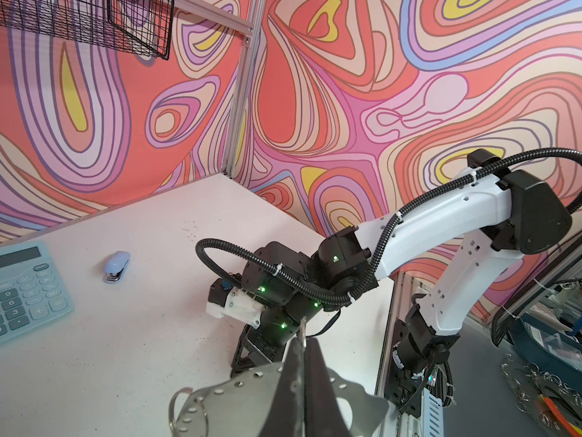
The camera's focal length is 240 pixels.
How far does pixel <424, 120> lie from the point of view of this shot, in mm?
Depth: 618 mm.
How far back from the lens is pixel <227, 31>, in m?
About 0.702 m from the camera.
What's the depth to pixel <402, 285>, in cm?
74.3 cm or so.
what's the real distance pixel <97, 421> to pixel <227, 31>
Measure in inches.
Approximately 33.0 in.
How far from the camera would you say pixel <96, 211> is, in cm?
About 62.8 cm from the camera.
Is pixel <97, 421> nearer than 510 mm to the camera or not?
yes
